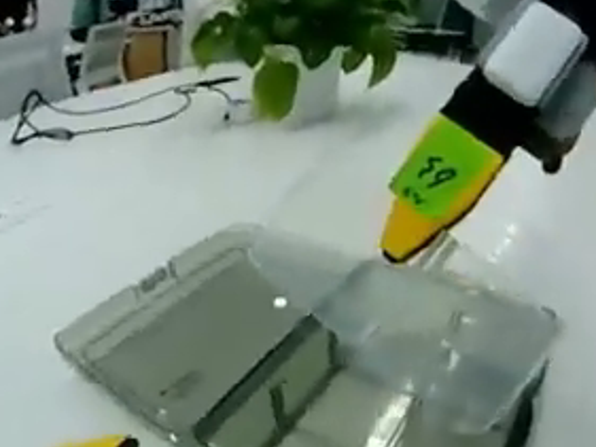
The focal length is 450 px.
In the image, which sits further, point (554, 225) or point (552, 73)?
point (554, 225)

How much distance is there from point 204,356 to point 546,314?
18.3 centimetres

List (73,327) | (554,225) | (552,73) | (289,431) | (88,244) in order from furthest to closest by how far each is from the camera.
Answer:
1. (554,225)
2. (88,244)
3. (73,327)
4. (289,431)
5. (552,73)

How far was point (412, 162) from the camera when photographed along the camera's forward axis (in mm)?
136

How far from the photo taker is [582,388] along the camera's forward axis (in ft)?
0.702

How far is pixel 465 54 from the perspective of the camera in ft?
6.523

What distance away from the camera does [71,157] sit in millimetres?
588

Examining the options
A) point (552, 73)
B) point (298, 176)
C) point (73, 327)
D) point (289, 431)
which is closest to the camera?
point (552, 73)

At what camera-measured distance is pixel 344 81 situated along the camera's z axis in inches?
42.50

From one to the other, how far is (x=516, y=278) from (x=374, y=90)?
768 mm

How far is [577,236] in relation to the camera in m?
0.385

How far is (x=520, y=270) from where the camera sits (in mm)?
332

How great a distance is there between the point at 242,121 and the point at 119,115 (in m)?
0.265

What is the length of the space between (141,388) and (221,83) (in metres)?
0.933

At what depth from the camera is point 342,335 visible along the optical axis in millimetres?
246

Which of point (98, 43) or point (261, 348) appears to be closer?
point (261, 348)

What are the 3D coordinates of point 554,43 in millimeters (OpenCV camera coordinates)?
(75, -57, 112)

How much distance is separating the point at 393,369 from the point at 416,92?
0.902 metres

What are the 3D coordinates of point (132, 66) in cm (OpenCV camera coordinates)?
(-159.1, -144.3, 380.7)

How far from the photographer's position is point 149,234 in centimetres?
38.9

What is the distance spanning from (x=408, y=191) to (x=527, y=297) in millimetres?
219

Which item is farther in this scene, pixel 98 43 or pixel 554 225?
pixel 98 43

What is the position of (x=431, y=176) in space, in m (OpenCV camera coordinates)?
(0.041, -0.015, 0.134)
